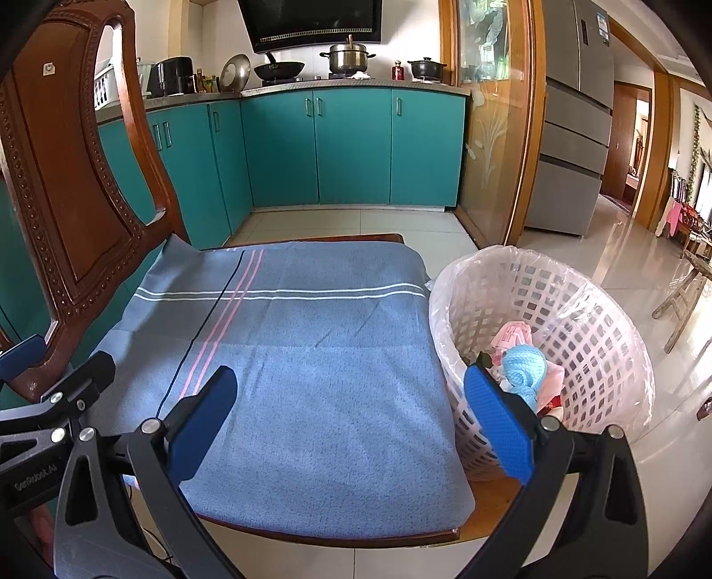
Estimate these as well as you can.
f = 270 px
Locate a blue cloth and estimate the distance from the camera (centimetres). It may not be in the frame, in which case answer skip.
=> column 312, row 356, 26 centimetres
Which one is deeper in the image, the surface at column 552, row 152 or the surface at column 500, row 409?
=> The surface at column 552, row 152
Length of the straight line joining the surface at column 386, row 70 and the surface at column 352, row 194? Roughly is fine.
=> 98 centimetres
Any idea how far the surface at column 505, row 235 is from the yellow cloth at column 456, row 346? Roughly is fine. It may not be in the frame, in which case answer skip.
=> skip
